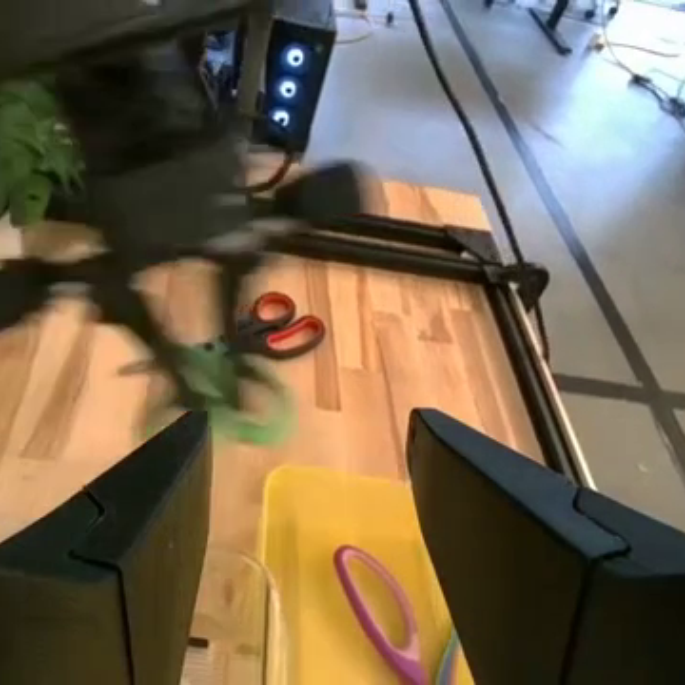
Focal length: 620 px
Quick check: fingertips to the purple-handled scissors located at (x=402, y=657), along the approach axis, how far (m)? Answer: about 0.206 m
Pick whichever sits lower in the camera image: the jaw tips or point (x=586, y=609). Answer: point (x=586, y=609)
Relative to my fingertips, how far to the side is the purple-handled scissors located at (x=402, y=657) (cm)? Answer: 7.7 cm to the right
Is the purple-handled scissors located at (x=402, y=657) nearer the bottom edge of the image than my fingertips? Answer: yes
